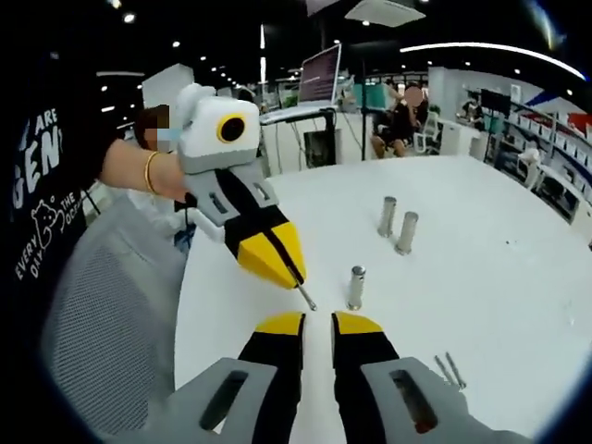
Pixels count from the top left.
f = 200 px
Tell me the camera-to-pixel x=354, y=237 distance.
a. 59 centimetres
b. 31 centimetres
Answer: b. 31 centimetres
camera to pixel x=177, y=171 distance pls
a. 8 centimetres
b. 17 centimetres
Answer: b. 17 centimetres
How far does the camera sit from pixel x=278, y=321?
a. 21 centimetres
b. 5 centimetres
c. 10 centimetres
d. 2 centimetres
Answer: c. 10 centimetres
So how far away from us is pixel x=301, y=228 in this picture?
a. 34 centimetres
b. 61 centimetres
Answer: a. 34 centimetres
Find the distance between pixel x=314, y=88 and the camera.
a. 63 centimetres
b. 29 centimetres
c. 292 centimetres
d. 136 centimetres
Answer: a. 63 centimetres
